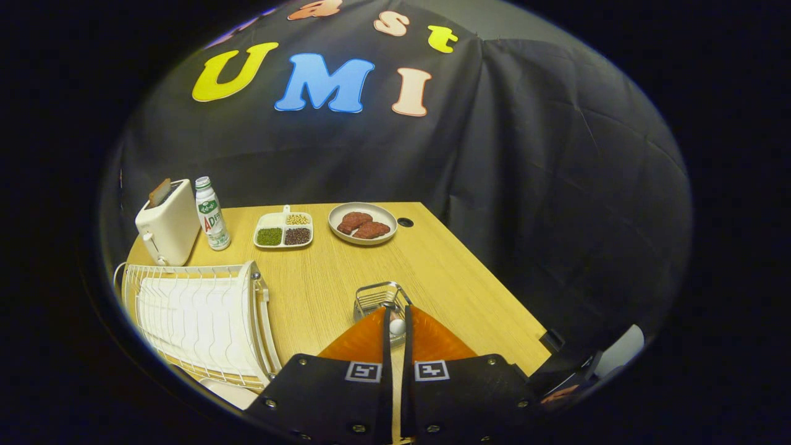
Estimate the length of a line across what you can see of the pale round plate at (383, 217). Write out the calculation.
Physical size ≈ 19.2 cm
Opposite edges: (329, 223), (397, 223)
Apparent size = 397 - 329 = 68 px
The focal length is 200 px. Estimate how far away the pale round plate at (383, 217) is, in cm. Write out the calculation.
Depth = focal length * physical size / apparent size = 200 * 19.2 / 68 = 56.5 cm
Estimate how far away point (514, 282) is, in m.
0.83
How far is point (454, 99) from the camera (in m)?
0.76
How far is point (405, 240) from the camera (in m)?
0.56
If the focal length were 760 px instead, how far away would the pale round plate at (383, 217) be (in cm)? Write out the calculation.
Depth = focal length * physical size / apparent size = 760 * 19.2 / 68 = 214.6 cm
